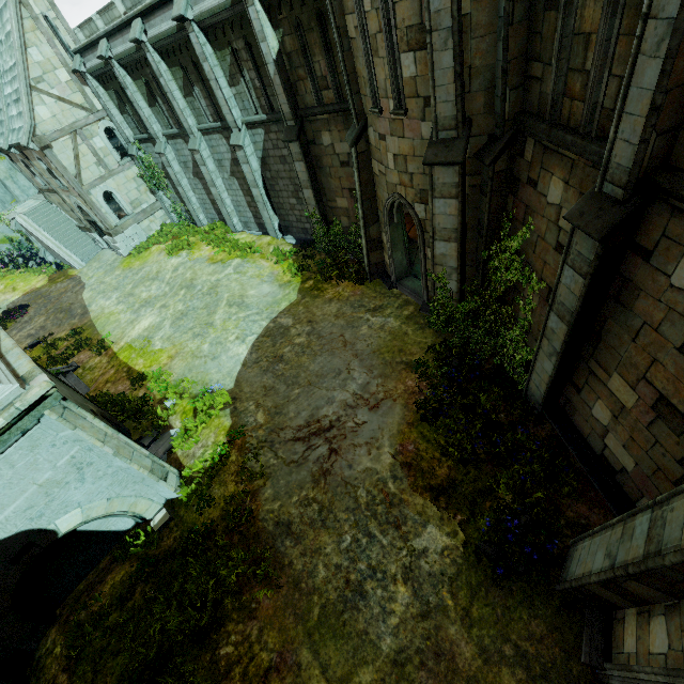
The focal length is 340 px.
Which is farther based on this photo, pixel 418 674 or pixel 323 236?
pixel 323 236

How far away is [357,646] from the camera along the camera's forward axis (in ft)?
22.4

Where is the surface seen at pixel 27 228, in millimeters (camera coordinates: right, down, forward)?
(-23108, -8357, 25109)

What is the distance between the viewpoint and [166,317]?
16.2 meters

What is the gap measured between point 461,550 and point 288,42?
1623 cm

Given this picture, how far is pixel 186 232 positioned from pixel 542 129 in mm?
21568

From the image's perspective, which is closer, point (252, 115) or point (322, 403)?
point (322, 403)

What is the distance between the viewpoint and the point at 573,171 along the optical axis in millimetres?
6277

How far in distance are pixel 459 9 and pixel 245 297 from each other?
12.2 meters

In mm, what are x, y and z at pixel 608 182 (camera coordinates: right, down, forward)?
(4008, -2402, 5141)

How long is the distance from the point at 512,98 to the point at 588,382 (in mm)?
6135

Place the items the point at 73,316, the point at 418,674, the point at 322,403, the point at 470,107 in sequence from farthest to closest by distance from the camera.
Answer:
the point at 73,316 > the point at 322,403 > the point at 470,107 > the point at 418,674

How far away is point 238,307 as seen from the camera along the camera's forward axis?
15.4 m

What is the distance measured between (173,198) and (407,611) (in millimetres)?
26447

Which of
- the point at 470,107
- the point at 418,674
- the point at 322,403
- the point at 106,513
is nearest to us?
the point at 418,674

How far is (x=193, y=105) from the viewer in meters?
16.8

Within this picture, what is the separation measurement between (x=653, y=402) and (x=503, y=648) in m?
5.18

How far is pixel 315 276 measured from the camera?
1591 cm

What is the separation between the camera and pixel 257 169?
16.8m

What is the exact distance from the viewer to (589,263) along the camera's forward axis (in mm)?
5695

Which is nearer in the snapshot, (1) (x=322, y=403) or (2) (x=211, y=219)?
(1) (x=322, y=403)

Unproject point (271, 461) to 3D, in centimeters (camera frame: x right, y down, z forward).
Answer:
(-199, 338, 970)

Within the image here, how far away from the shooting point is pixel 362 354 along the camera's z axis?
466 inches
